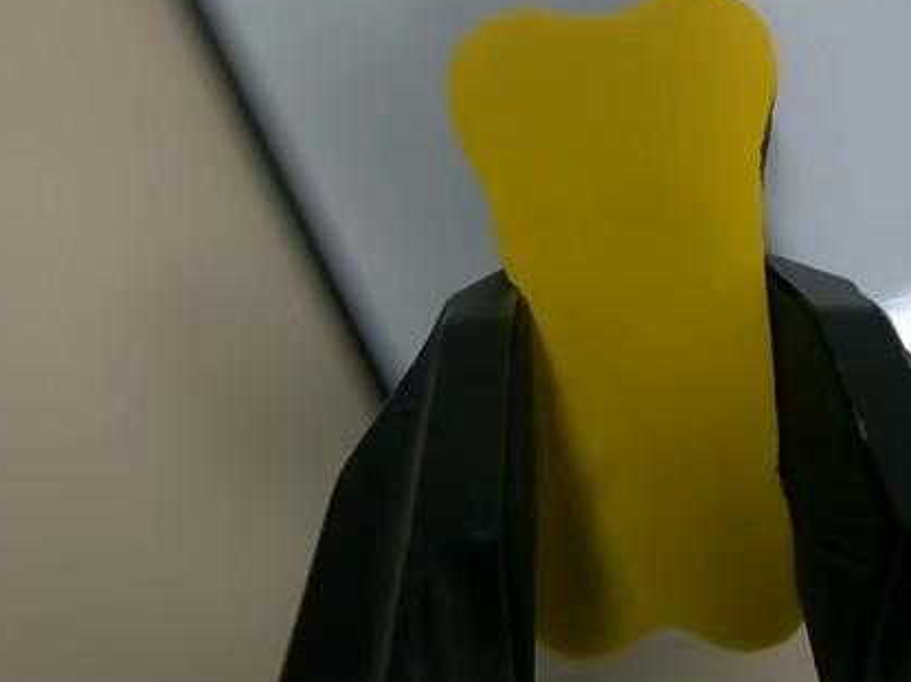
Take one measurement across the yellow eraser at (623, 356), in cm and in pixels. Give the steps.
Real size ~ 6.2 cm
Endpoints: (609, 15), (636, 637)
Apparent size = sqrt((636 - 609)**2 + (637 - 15)**2) = 623 px
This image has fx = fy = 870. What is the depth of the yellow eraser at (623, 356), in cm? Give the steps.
Depth = focal length * real size / apparent size = 870 * 6.2 / 623 = 8.7 cm
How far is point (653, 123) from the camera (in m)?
0.09
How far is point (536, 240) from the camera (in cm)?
8.7
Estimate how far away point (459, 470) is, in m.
0.07
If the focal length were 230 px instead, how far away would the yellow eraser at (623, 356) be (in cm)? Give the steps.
Depth = focal length * real size / apparent size = 230 * 6.2 / 623 = 2.3 cm
